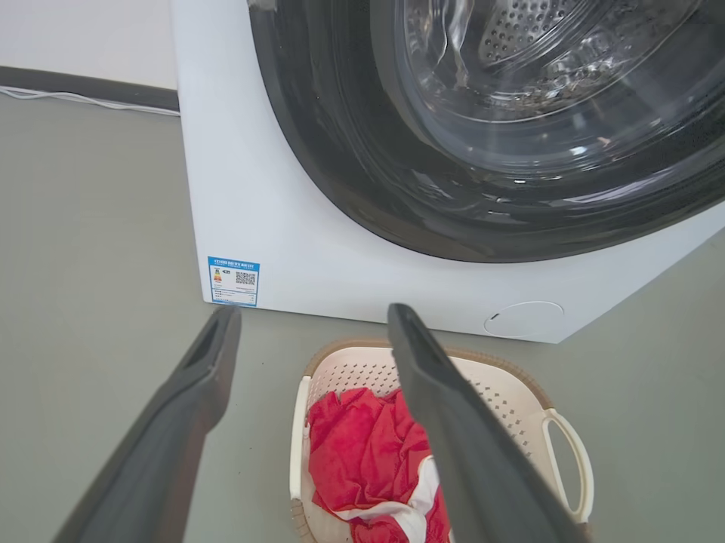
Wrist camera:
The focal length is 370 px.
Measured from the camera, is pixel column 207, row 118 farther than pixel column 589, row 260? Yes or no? No.
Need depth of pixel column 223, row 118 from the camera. 0.295 m.
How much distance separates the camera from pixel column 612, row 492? 0.562 m.
